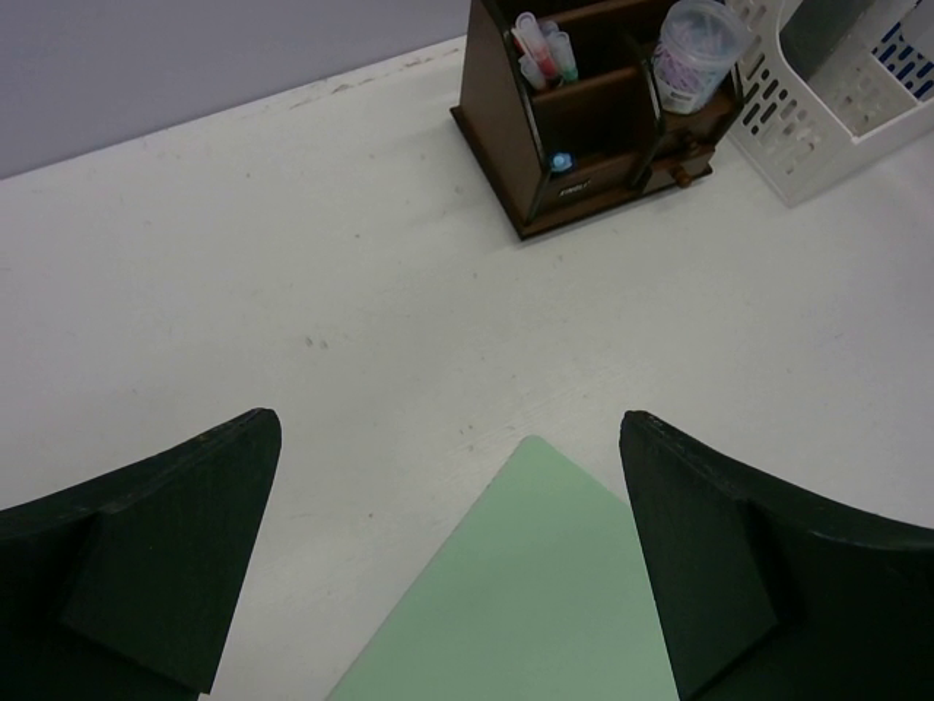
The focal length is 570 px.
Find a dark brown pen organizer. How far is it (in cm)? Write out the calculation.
Location: (634, 149)
Edges: (456, 119), (733, 119)
Size in pixels = 733 - 456 = 277 px
Actual size ≈ 22.9 cm
Distance = focal length · actual size / size in pixels = 570 · 22.9 / 277 = 47.1 cm
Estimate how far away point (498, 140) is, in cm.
44.9
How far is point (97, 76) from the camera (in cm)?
42.1
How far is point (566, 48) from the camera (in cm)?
38.3
